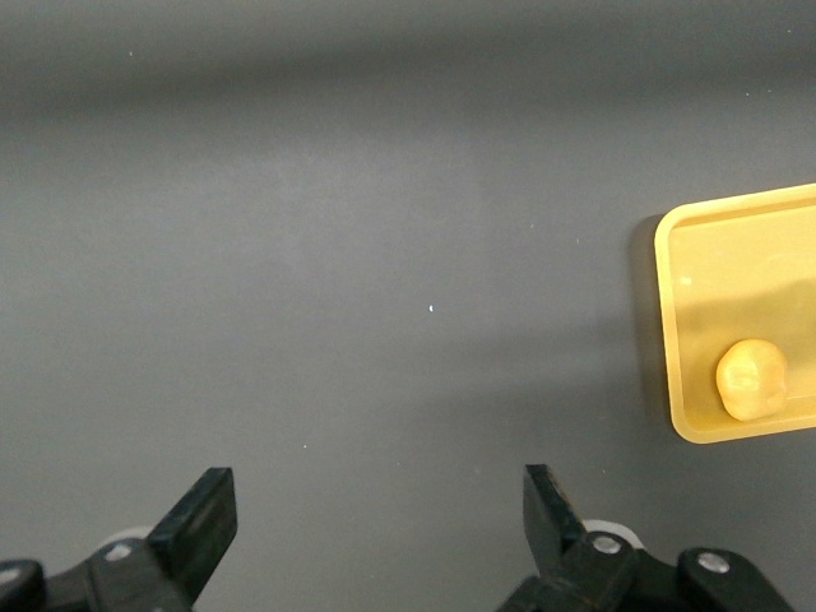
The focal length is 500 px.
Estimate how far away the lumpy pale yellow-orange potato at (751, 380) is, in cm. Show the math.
Physical size: about 8.6 cm
Endpoints: (751, 339), (751, 420)
Size in the image = 420 - 339 = 81 px
Distance = focal length * physical size / size in the image = 500 * 8.6 / 81 = 53.1 cm
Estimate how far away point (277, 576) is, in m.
0.597
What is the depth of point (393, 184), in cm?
53.7
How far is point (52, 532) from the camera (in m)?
0.591
